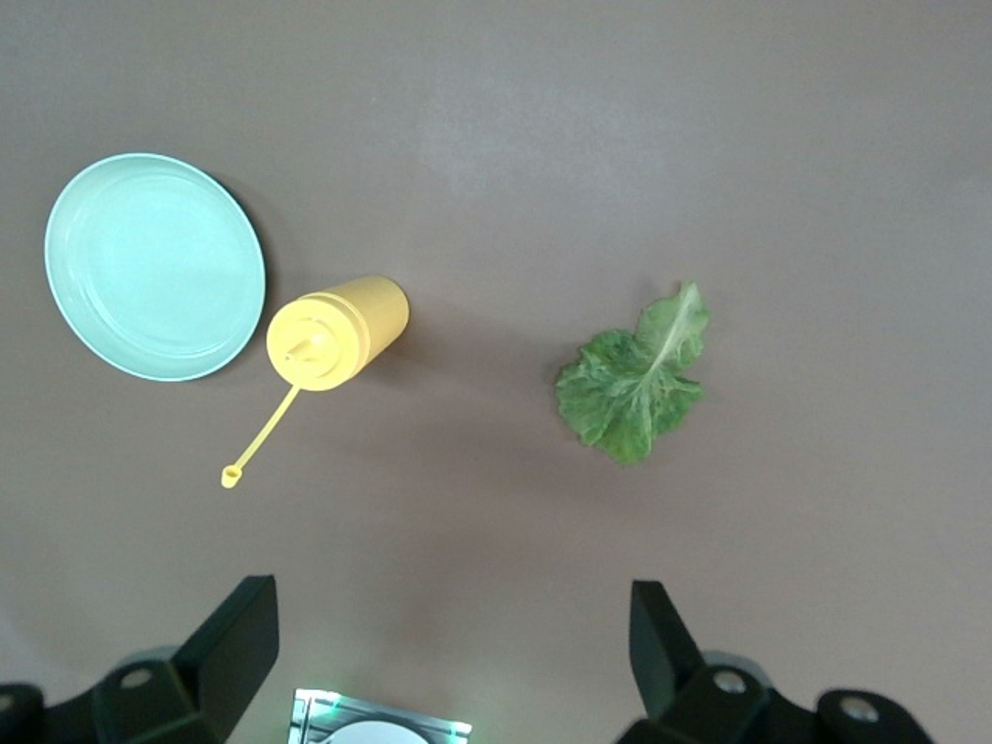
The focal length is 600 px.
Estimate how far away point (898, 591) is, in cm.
58.5
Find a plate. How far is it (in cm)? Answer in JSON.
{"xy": [152, 251], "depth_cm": 54.1}
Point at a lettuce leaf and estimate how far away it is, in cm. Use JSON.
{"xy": [625, 394], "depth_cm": 53.7}
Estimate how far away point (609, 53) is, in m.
0.484
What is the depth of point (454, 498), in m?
0.588
